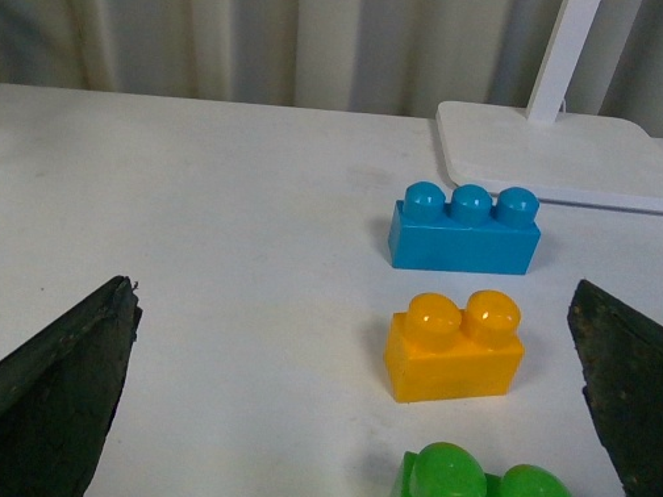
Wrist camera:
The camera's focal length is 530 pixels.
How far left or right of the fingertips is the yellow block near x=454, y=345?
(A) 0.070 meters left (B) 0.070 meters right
(B)
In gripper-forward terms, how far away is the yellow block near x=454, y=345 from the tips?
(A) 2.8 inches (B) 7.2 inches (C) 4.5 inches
(C)
